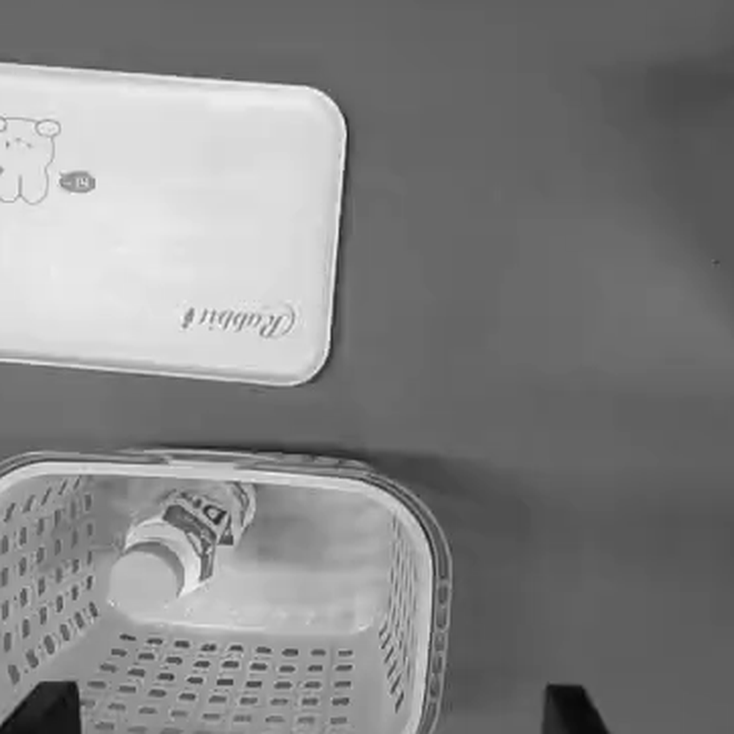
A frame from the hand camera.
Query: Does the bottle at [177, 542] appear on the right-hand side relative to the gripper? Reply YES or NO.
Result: NO
